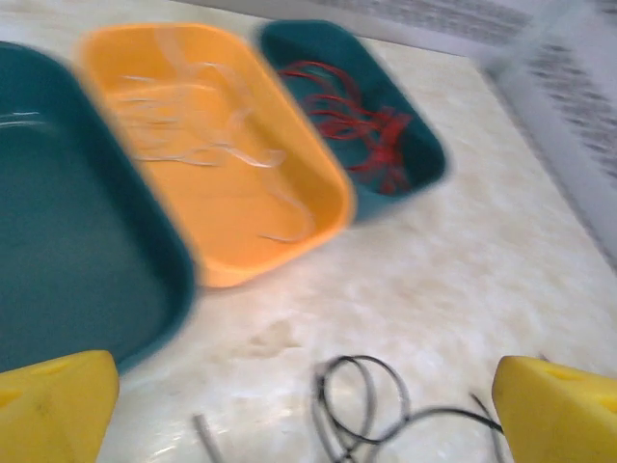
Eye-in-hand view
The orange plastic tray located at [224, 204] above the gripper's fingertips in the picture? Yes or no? Yes
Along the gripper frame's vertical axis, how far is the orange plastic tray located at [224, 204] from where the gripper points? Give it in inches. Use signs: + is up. -2.2
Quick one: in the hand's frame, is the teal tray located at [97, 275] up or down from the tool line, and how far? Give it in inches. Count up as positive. -3.0
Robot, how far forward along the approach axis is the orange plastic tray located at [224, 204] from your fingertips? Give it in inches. 10.1
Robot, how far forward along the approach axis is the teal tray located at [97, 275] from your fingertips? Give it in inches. 6.5
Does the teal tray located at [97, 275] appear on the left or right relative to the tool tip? left
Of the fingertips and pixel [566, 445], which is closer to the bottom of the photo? Pixel [566, 445]
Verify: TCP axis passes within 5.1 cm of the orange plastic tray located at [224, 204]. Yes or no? No
